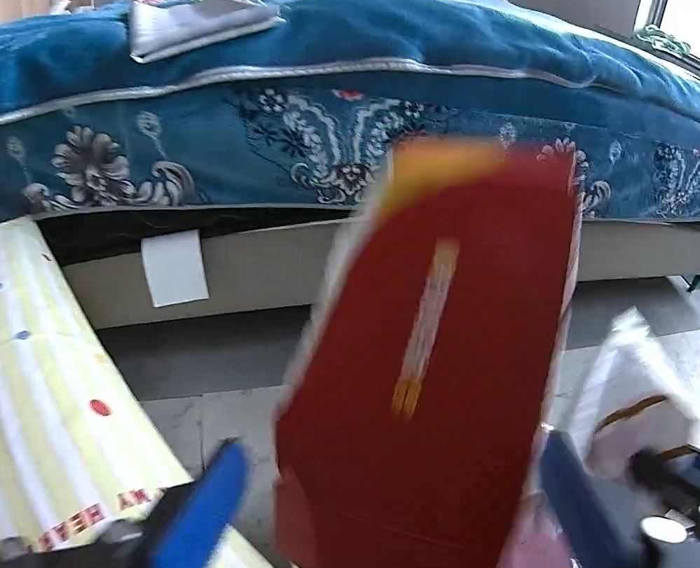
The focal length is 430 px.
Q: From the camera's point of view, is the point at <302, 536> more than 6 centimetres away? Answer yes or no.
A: yes
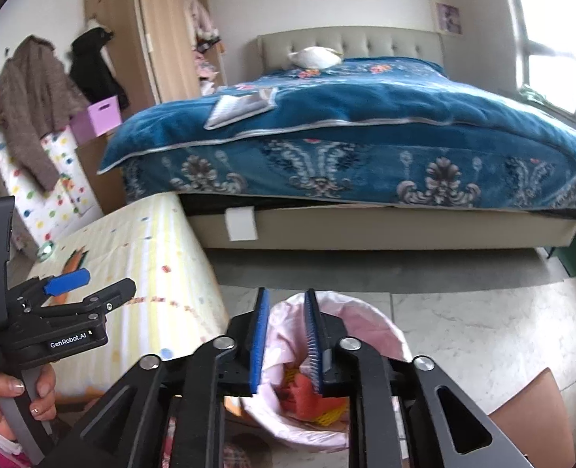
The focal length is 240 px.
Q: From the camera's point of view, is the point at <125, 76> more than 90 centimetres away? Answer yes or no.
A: yes
